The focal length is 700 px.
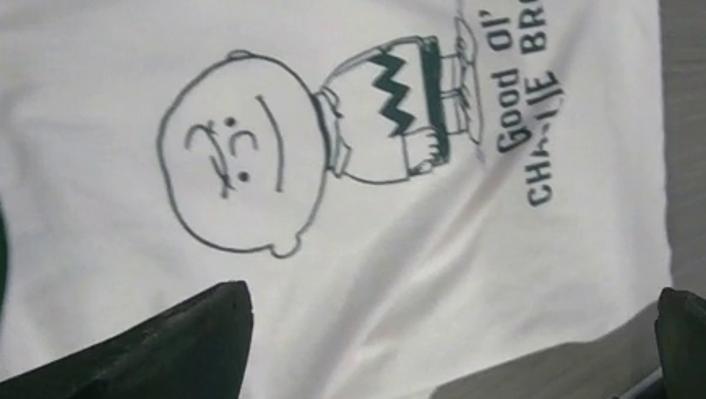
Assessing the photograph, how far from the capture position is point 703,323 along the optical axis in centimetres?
11.0

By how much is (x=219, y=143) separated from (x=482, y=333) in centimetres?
22.2

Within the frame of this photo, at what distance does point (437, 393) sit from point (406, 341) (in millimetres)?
60

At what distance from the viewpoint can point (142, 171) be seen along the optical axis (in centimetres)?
31.3

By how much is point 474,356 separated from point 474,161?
0.127m

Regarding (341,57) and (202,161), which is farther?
(341,57)

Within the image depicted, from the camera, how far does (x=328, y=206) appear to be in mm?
379

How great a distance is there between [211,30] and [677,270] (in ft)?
1.751

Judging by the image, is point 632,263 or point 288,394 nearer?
point 288,394

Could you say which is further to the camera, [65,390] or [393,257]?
[393,257]

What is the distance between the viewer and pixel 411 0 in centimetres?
40.4

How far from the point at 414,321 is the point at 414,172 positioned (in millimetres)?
88

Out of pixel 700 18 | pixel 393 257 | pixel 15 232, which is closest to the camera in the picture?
pixel 15 232

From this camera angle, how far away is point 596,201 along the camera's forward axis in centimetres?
54.9

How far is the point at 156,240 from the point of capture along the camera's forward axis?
0.319 meters

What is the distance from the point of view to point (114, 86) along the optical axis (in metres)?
0.304

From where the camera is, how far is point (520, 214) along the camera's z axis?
1.595 feet

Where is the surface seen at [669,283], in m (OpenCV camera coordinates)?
(0.307, 0.082, 0.643)

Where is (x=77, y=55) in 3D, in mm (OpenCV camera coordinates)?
(-106, -56, 294)

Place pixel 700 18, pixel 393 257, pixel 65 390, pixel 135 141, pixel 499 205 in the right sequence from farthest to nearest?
pixel 700 18
pixel 499 205
pixel 393 257
pixel 135 141
pixel 65 390

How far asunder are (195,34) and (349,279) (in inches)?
5.88

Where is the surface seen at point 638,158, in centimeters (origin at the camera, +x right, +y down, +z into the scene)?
(25.2, -3.7, 58.9)

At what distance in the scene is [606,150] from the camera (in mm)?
552
